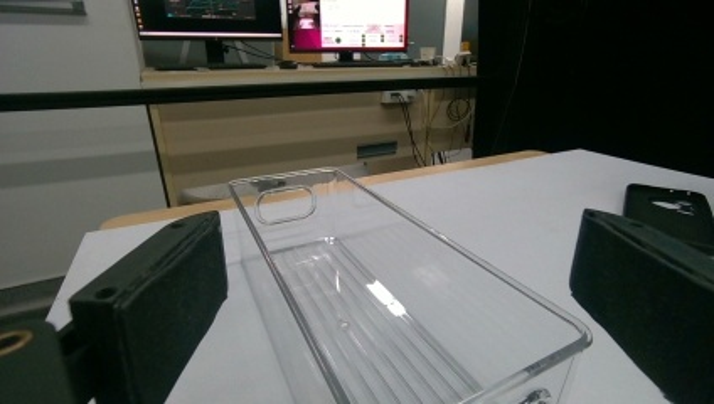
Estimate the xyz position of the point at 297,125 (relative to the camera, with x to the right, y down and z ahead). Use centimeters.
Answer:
(-25.3, -31.7, 152.0)

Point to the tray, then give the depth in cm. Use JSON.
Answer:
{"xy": [379, 285], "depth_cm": 29.3}

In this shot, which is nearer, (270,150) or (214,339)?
(214,339)

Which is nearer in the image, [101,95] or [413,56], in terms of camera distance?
[101,95]

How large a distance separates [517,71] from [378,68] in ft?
1.947

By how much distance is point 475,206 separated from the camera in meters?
0.449

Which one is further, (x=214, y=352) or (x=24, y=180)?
(x=24, y=180)

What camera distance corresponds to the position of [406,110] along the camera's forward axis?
170.7 cm

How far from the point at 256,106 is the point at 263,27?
0.514m

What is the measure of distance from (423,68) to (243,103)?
0.835m

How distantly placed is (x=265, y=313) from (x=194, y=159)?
1.284m

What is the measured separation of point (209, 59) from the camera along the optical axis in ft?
5.675

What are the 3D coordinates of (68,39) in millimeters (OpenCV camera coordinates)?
(-864, -483, 1079)

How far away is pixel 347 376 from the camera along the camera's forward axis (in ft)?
0.691

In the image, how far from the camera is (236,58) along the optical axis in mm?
1938

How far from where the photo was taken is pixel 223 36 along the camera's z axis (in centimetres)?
162.5

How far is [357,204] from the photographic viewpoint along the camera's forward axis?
305 millimetres

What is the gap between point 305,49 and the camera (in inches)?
70.19
